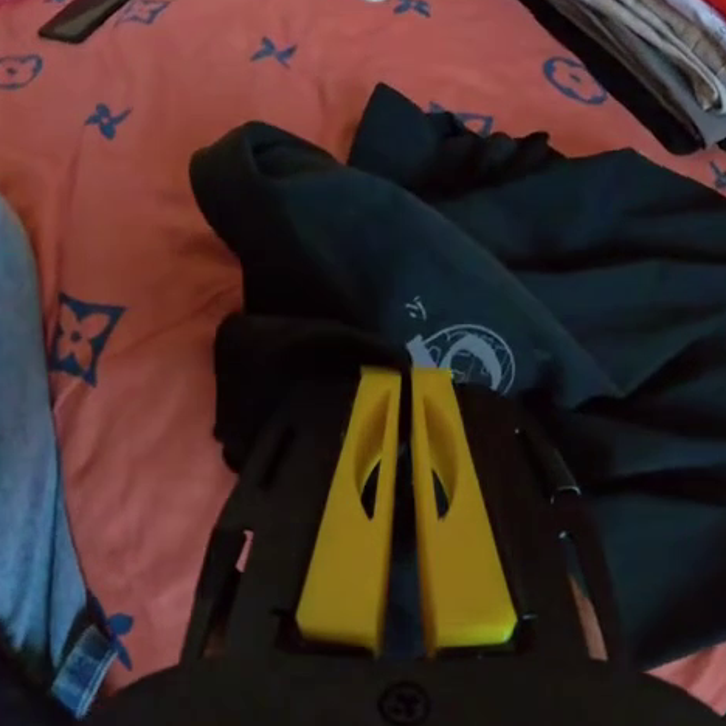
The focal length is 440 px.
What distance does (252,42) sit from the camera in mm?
321

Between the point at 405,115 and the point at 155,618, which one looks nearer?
the point at 155,618

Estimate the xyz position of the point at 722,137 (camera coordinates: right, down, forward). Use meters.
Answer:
(0.344, -0.221, 0.298)

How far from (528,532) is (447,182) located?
26.1 centimetres

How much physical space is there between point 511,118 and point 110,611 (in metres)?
0.457

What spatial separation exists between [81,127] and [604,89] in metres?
0.485

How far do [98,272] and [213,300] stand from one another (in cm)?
8.3

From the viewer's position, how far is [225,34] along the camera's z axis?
323 millimetres

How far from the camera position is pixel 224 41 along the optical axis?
320 mm

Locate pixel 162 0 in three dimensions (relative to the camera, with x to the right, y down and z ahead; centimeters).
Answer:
(-21.8, -37.7, 33.8)

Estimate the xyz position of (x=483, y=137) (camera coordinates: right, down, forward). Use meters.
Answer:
(0.087, -0.167, 0.289)

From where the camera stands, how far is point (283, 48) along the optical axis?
0.322m

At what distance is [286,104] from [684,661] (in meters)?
0.499

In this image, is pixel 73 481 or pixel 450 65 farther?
pixel 450 65

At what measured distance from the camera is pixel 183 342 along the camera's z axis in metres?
0.247

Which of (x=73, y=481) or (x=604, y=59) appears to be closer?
(x=73, y=481)

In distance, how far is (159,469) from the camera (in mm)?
226

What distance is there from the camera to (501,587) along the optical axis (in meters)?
0.061

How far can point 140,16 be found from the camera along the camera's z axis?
0.329 m

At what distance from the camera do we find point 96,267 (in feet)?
0.827

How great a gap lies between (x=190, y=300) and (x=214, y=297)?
16 millimetres
